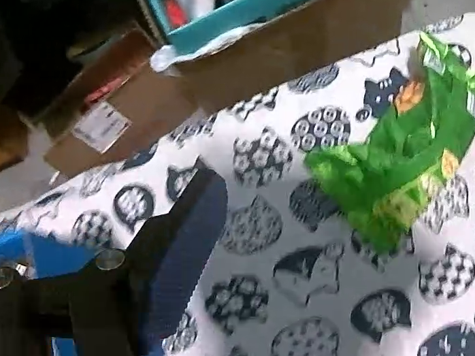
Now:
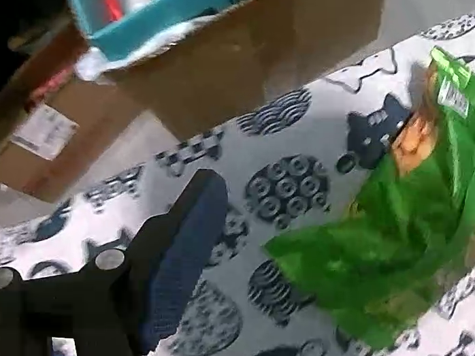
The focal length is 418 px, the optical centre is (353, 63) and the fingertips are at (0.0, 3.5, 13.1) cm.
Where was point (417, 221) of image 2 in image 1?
[409, 139]
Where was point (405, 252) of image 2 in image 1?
[400, 160]
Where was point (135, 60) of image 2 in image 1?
[200, 54]
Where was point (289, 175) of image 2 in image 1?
[323, 120]
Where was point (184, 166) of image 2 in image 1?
[248, 114]
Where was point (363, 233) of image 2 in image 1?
[373, 151]
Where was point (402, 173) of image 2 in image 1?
[400, 113]
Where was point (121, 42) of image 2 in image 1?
[191, 40]
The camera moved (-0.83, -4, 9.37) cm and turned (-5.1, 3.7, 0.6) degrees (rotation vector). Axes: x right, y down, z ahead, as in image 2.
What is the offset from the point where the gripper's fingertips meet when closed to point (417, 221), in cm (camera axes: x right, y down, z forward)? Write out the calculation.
Same point in image 1: (409, 139)
Lens distortion: large, but it has little effect on this depth
Corrected for the turn = (409, 139) rotated by (5.1, -3.7, -0.6) degrees = (382, 100)
Shift in y = 100 - 221 = -121 px
Pixels from centre = 100 - 63 = 37 px
Depth = (focal length · move down - pixels from centre · move ahead) / shift = (418 · (-4) - 37 · 9.37) / (-121) = (-1672 - 346.69) / (-121) = -2018.69 / (-121) = 16.7 cm
Right of the camera ≈ 2.7 cm
Down from the camera ≈ 6.7 cm
Offset = (right, down, depth) - fingertips = (2.7, 6.7, 16.7) - (0.0, 3.5, 13.1) = (2.7, 3.2, 3.6) cm
Between the fingers? no
